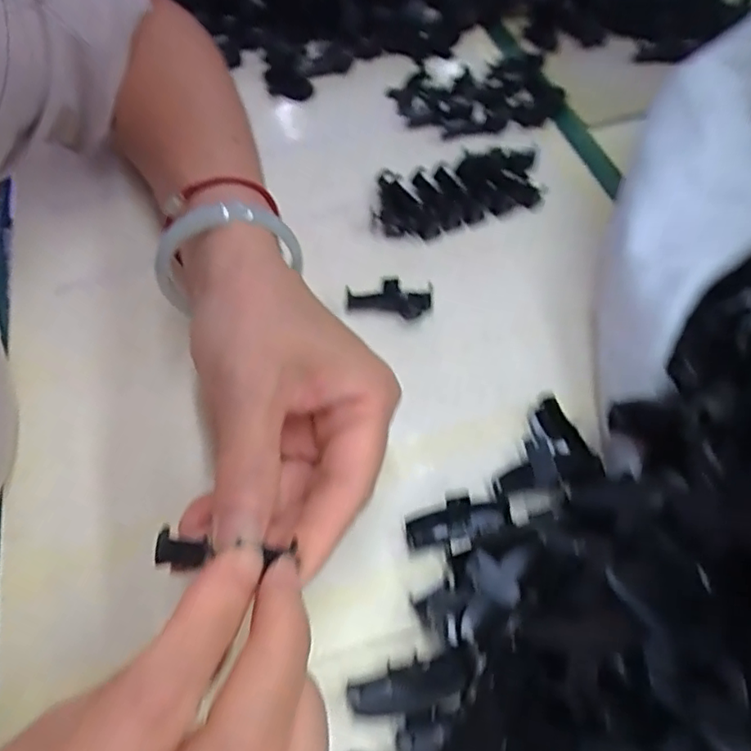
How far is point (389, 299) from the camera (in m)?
0.290
